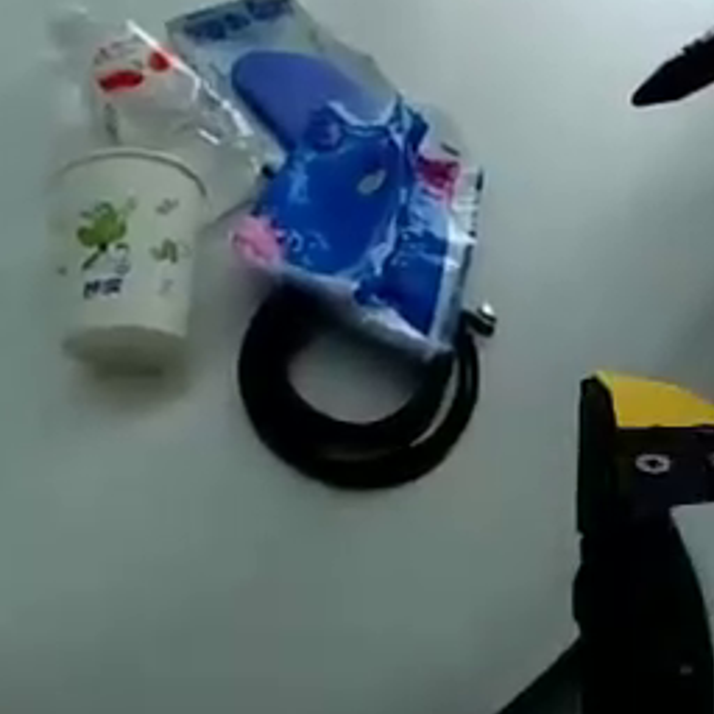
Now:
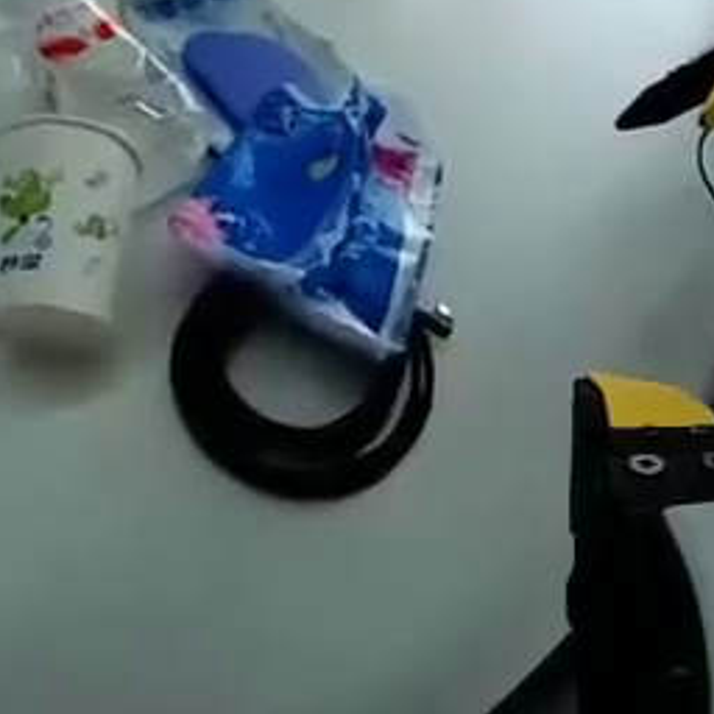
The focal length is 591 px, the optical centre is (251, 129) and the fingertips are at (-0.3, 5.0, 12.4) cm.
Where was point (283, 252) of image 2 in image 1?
[337, 265]
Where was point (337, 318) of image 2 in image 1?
[389, 324]
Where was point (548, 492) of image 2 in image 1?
[561, 486]
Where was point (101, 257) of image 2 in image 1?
[175, 279]
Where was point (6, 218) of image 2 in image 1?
[86, 247]
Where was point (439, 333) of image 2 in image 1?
[483, 331]
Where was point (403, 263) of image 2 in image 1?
[447, 268]
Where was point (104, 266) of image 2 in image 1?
[178, 286]
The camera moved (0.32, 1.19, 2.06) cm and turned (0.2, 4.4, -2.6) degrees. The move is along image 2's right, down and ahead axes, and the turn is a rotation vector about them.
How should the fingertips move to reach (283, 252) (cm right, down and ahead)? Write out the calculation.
Match in image 1: (337, 265)
Lens distortion: too large to triangulate
Estimated depth ≈ 23.9 cm
Right of the camera = (x - centre x) · depth / focal length = (283 - 251) · 23.9 / 591 = 1.3 cm
Down from the camera = (y - centre y) · depth / focal length = (252 - 129) · 23.9 / 591 = 5.0 cm
From the fingertips = (right, down, depth) - fingertips = (1.3, 5.0, 23.9) - (-0.3, 5.0, 12.4) = (1.6, 0.0, 11.5) cm
Between the fingers? no
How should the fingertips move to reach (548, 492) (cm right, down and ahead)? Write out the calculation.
Match in image 1: (561, 486)
Lens distortion: too large to triangulate
Estimated depth ≈ 20.4 cm
Right of the camera ≈ 13.4 cm
Down from the camera ≈ 16.4 cm
From the fingertips = (right, down, depth) - fingertips = (13.4, 16.4, 20.4) - (-0.3, 5.0, 12.4) = (13.7, 11.4, 8.0) cm
Between the fingers? no
